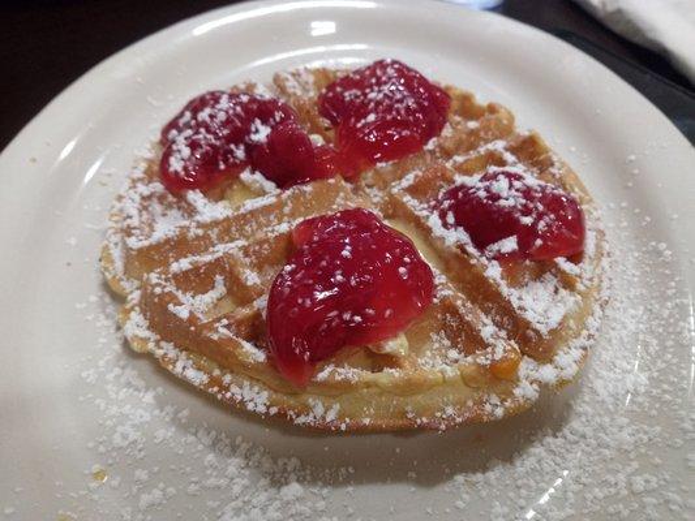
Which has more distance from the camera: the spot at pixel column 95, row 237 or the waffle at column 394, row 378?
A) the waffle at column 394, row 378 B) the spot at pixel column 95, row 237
B
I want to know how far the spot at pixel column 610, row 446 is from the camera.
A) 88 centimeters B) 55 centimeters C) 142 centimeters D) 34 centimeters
D
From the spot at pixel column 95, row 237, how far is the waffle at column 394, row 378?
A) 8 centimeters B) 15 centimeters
B
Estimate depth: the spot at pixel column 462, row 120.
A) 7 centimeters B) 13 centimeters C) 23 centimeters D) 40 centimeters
D
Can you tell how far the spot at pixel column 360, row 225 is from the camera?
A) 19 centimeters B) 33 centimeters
B
